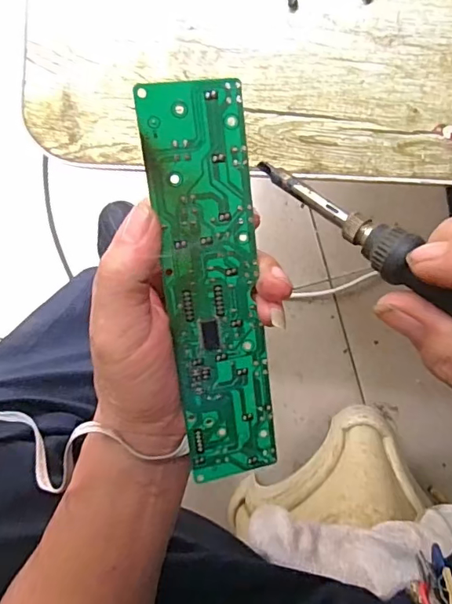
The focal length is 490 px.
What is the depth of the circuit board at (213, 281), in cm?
24.5
